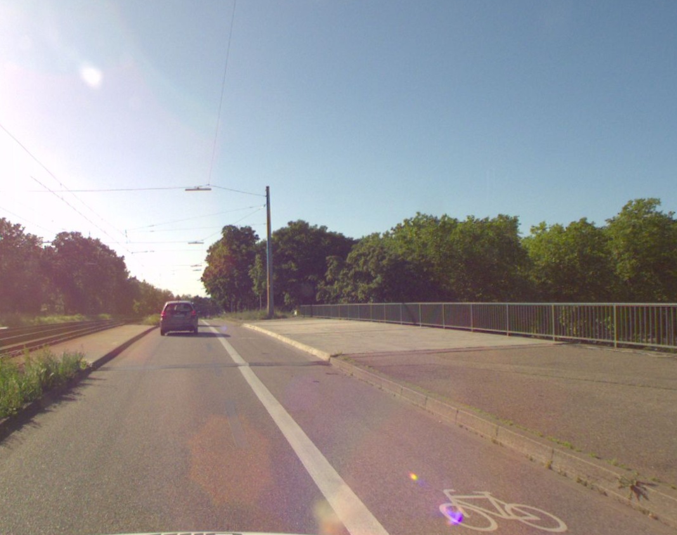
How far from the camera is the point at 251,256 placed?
68239 mm

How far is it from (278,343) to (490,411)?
517 inches

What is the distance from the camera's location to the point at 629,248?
69537mm

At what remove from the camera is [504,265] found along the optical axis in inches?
2487

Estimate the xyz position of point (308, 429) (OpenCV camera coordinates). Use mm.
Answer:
(-380, 1848, 7142)

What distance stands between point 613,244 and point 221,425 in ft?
218

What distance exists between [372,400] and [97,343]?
11.9m

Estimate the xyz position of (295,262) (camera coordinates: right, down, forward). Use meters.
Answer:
(-4.69, -0.47, 63.37)

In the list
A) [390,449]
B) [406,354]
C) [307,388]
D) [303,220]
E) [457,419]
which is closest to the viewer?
[390,449]

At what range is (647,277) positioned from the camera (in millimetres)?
74344

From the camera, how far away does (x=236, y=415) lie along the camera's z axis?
7795 mm

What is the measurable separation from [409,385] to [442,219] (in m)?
57.0

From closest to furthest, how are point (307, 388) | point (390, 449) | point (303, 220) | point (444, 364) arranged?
point (390, 449)
point (307, 388)
point (444, 364)
point (303, 220)

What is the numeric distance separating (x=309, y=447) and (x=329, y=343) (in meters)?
11.9

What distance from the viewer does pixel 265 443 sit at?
6.40m

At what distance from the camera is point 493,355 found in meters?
14.1

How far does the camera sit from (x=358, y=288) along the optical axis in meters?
46.3

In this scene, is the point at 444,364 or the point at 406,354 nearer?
the point at 444,364

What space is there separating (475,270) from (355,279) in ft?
66.1

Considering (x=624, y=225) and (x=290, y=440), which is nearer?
(x=290, y=440)

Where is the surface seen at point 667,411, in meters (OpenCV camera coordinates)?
(3.43, 1.58, 7.75)

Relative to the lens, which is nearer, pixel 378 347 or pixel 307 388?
pixel 307 388

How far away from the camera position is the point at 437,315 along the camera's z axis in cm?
2501
